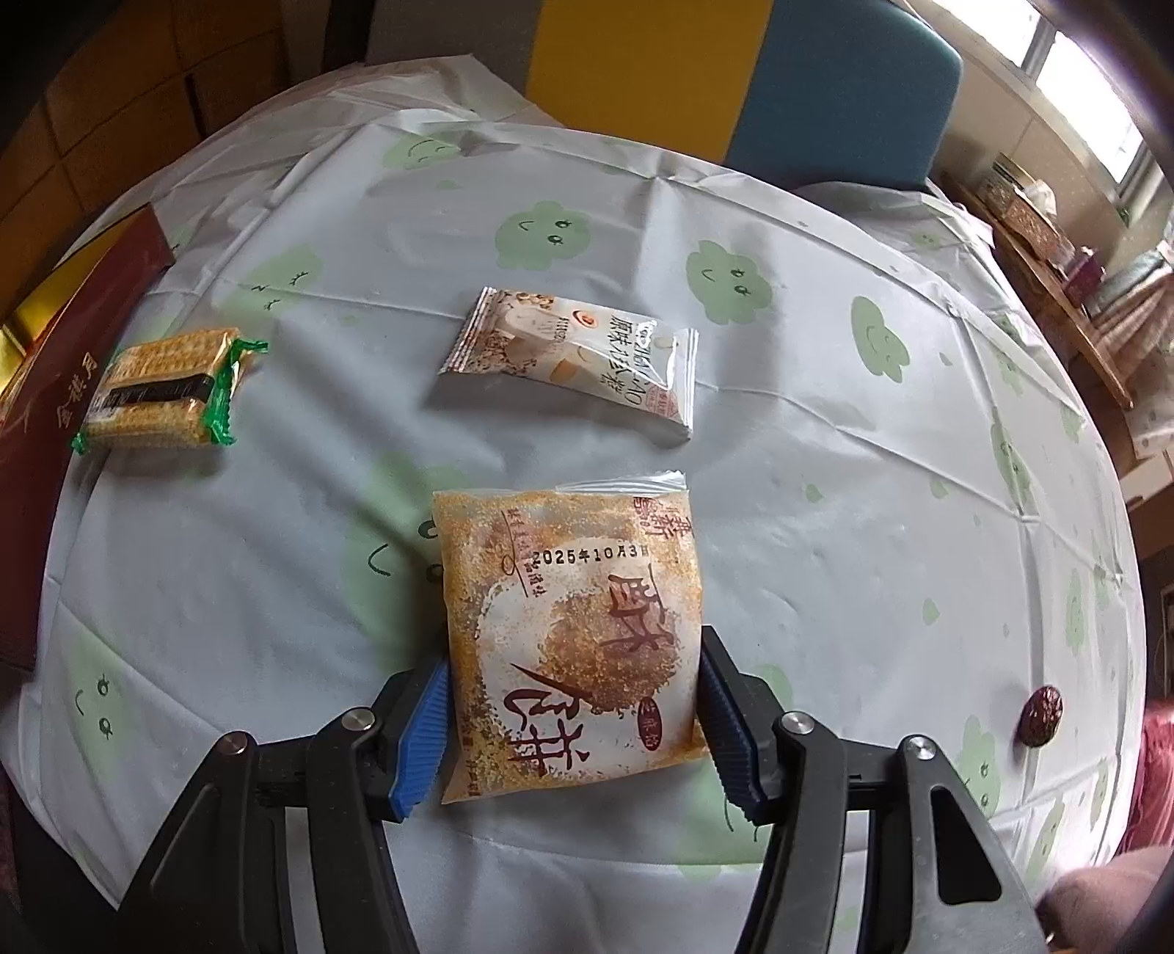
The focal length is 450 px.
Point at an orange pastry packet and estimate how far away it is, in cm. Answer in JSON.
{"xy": [573, 646], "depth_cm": 9.9}
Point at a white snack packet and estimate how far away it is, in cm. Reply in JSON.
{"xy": [580, 360], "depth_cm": 14.5}
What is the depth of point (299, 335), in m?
0.150
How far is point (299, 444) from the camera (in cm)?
13.3
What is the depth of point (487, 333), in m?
0.148
